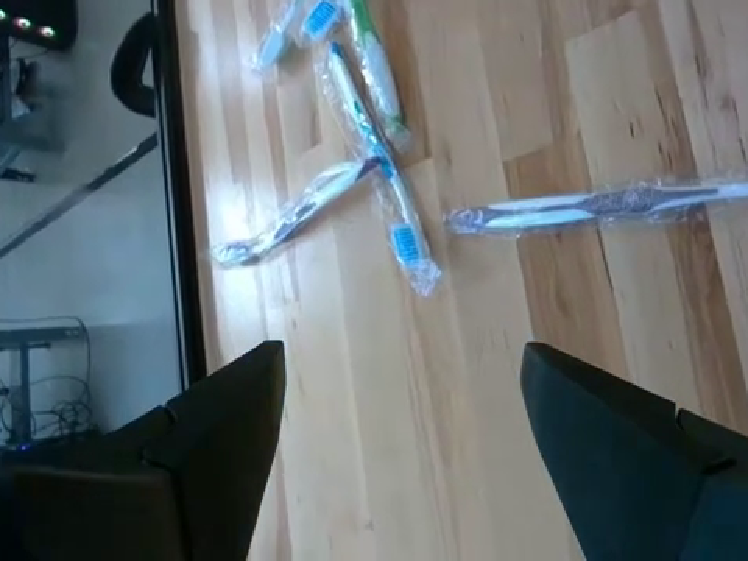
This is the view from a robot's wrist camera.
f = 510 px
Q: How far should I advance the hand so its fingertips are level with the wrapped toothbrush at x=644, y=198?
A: approximately 14 centimeters
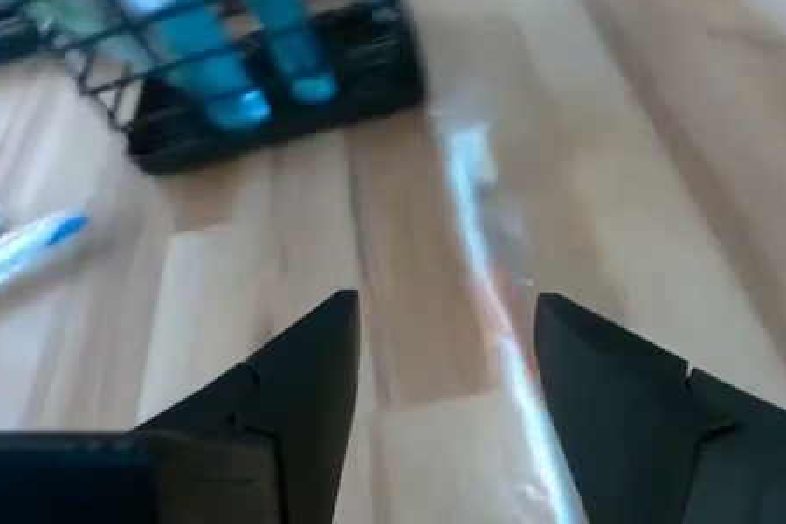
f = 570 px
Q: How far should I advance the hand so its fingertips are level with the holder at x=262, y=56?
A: approximately 17 centimeters
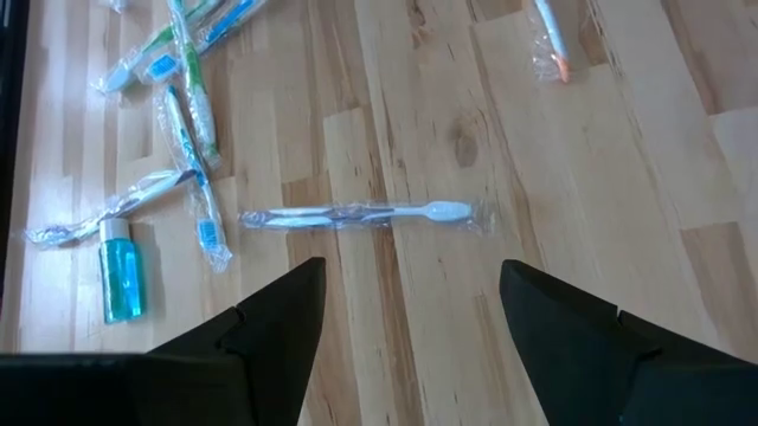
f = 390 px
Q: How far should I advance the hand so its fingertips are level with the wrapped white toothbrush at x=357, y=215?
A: approximately 18 centimeters
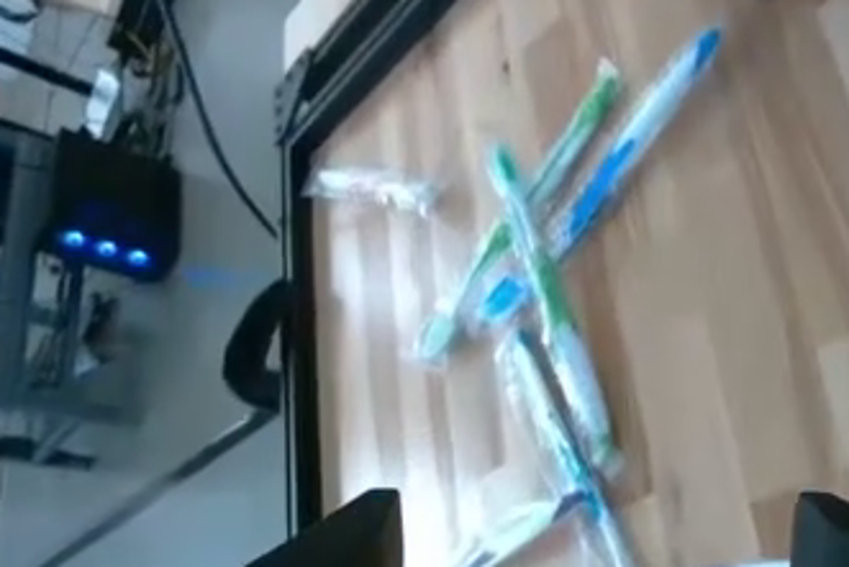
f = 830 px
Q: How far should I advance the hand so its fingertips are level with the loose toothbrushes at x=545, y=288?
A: approximately 32 centimeters
